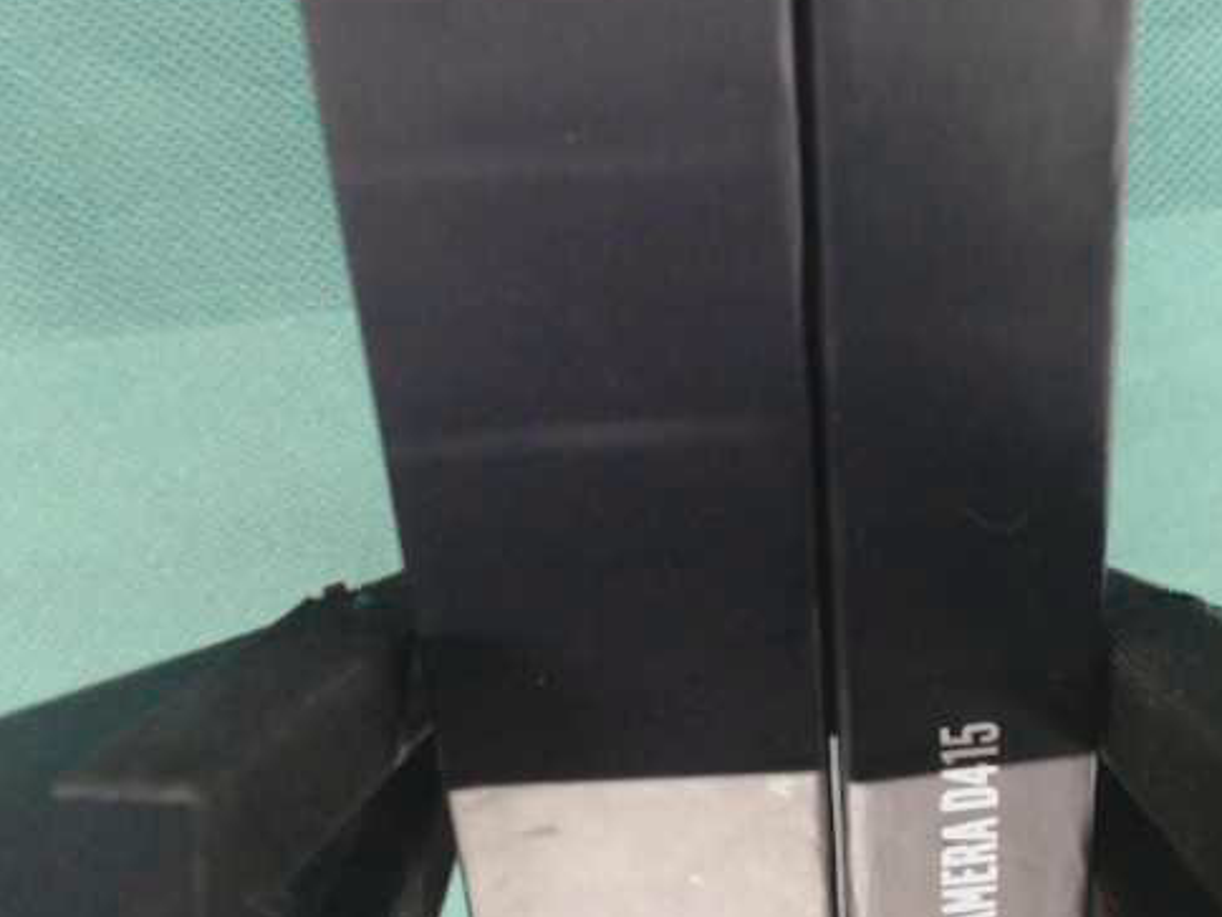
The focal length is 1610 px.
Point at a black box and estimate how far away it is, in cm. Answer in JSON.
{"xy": [559, 109], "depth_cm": 10.3}
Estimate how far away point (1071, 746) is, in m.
0.128
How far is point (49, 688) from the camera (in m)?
0.225
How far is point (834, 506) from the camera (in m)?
0.117
